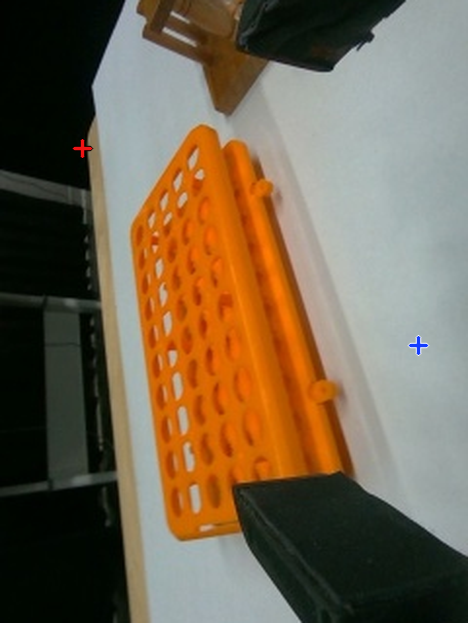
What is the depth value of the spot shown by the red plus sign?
1.474 m
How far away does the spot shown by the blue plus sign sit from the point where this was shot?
0.192 m
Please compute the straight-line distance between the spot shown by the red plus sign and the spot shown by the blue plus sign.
1.535 m
